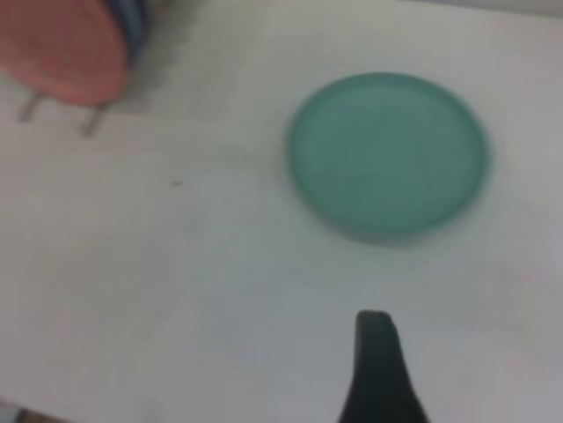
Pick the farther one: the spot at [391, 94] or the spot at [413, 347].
the spot at [391, 94]
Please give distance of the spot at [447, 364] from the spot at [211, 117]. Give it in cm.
roughly 35.2 centimeters
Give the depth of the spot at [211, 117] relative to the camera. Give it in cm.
roughly 59.9 centimeters
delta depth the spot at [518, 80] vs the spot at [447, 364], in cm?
roughly 15.1 centimeters
